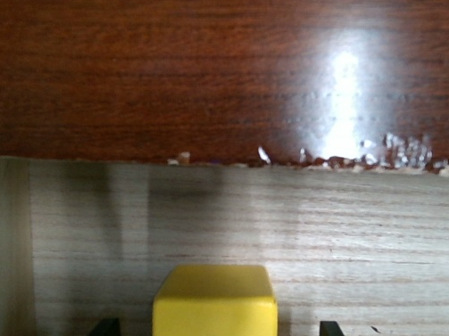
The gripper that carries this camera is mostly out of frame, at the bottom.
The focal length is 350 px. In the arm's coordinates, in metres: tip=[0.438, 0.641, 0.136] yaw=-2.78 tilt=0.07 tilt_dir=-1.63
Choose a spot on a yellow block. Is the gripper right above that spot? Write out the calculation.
Yellow block: pixel (214, 312)
Where the gripper would land: (223, 330)
Offset right in the image ≈ -0.002 m
Offset up in the image ≈ 0.019 m
Image right, in the arm's axes = (cos(yaw), sin(yaw)) = (cos(-2.78), sin(-2.78)) = (-0.935, -0.354)
Image up, in the arm's axes = (-sin(yaw), cos(yaw)) = (0.354, -0.935)
Move = offset right * image right + offset up * image up = -0.002 * (-0.935, -0.354) + 0.019 * (0.354, -0.935) = (0.009, -0.017) m
New position = tip + move = (0.438, 0.641) + (0.009, -0.017) = (0.447, 0.624) m
Length of the move = sqrt(0.009^2 + (-0.017)^2) = 0.019 m
Lined up (within 0.02 m)? 0.019 < 0.02, so yes
